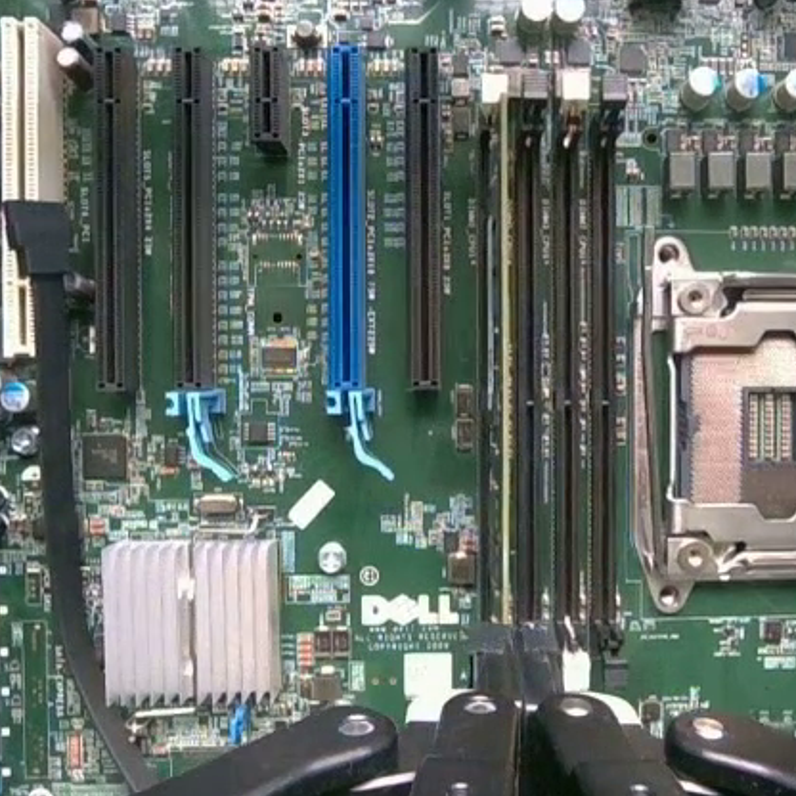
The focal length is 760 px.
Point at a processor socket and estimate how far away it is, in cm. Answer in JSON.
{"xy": [777, 397], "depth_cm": 20.9}
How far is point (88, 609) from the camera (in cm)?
20.6
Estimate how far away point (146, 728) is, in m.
0.204
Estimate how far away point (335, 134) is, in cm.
19.8
